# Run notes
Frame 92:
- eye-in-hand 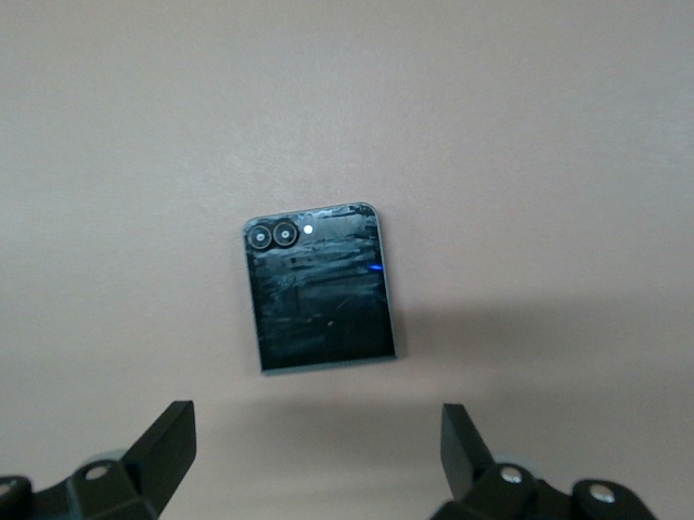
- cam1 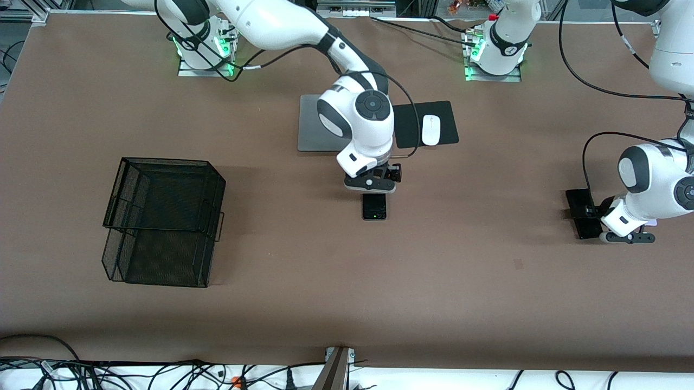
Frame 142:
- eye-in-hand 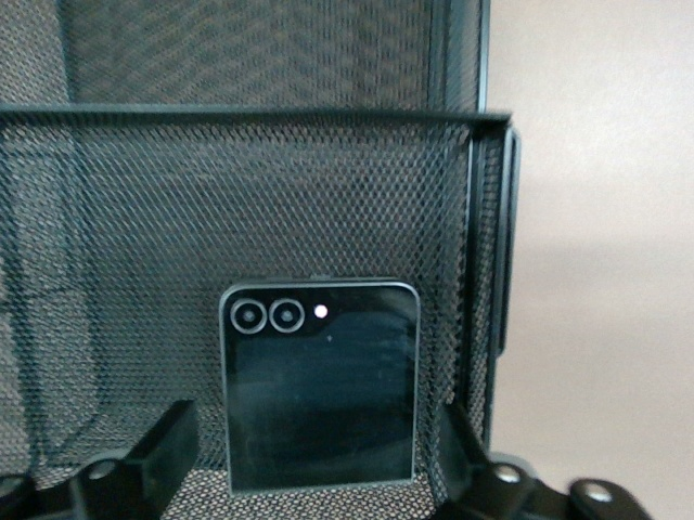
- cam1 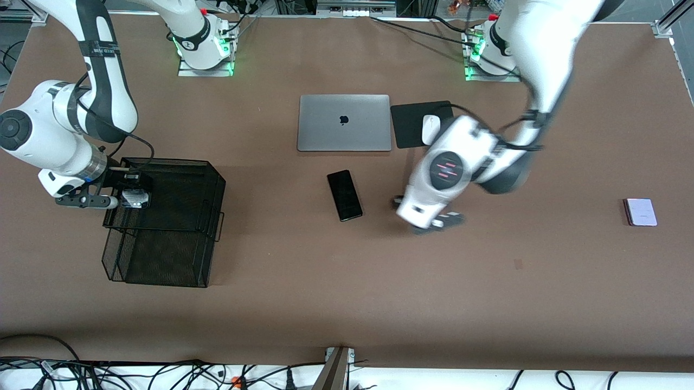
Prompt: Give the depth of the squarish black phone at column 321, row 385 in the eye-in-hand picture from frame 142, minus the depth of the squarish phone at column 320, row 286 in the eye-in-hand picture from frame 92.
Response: -4.2 cm

